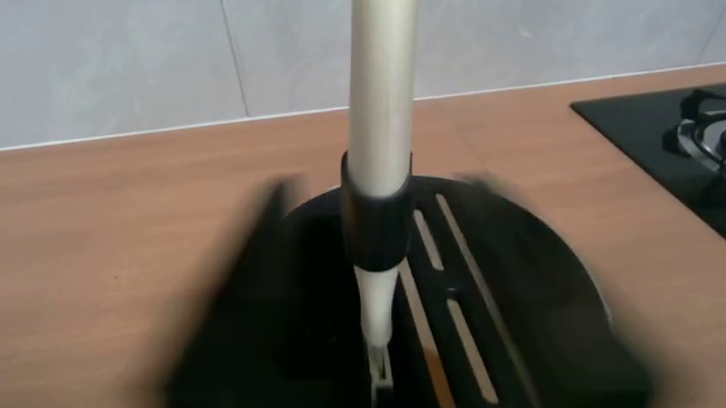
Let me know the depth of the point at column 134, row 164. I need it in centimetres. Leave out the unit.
56.0
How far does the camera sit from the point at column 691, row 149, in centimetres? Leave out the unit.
60.0
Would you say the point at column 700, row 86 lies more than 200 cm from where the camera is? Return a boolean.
False
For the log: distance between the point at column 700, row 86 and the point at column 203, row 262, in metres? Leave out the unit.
0.907
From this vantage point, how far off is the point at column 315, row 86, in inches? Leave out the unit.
27.2
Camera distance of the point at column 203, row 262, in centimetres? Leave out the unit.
42.8
